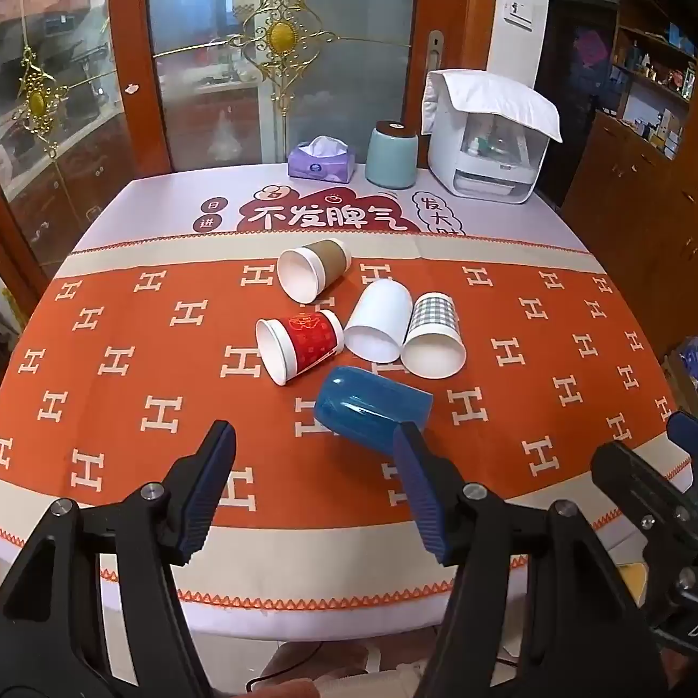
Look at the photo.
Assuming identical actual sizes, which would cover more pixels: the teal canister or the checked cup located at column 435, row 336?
the checked cup
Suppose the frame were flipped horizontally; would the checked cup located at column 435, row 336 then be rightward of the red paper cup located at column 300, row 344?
no
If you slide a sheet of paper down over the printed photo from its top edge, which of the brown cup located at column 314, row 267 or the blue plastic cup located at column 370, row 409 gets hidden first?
the brown cup
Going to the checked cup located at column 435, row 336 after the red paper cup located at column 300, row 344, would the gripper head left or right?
right
